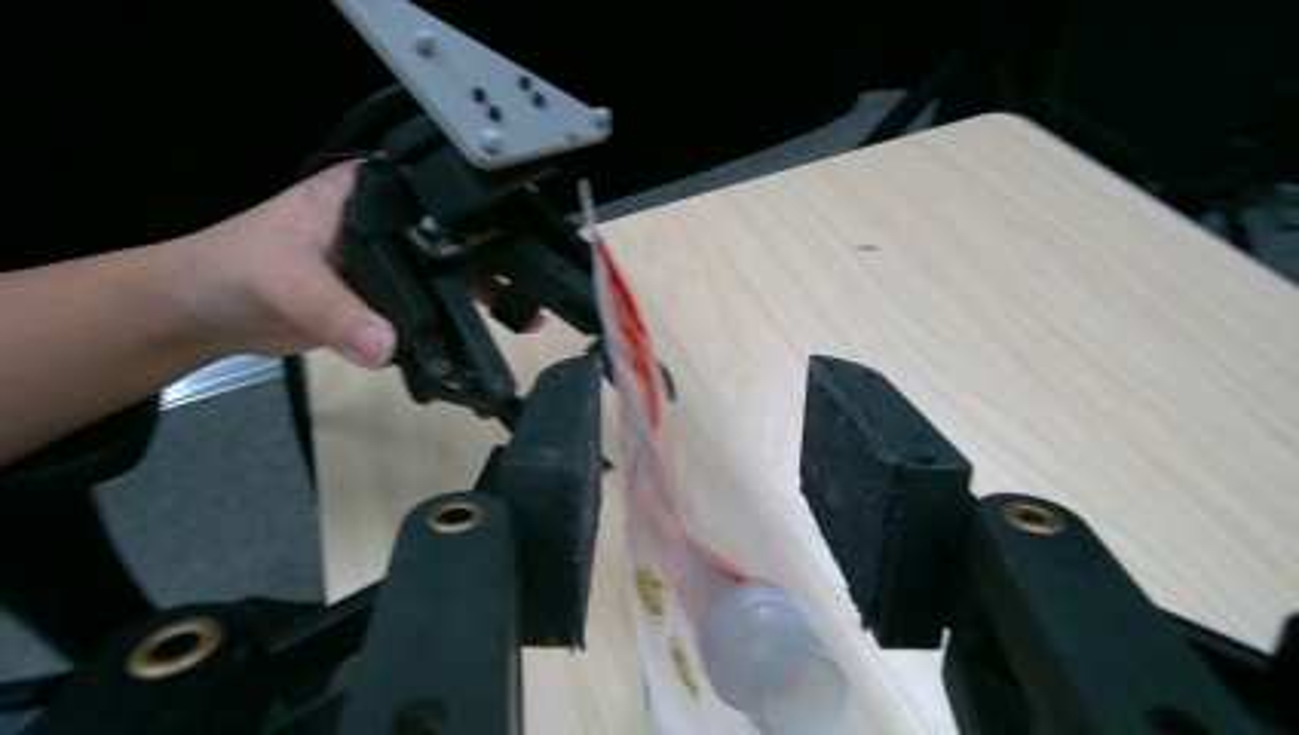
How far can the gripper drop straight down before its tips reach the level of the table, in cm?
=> 21.8cm
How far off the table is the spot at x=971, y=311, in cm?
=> 0.0cm
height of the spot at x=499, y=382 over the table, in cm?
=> 13.8cm
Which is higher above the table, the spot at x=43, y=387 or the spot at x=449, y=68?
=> the spot at x=449, y=68
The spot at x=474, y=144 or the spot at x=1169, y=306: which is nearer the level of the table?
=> the spot at x=1169, y=306
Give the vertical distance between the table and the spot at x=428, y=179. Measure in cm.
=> 18.9cm
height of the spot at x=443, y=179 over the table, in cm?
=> 18.9cm
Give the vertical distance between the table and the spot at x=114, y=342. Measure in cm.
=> 12.2cm
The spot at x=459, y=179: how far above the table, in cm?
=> 18.8cm
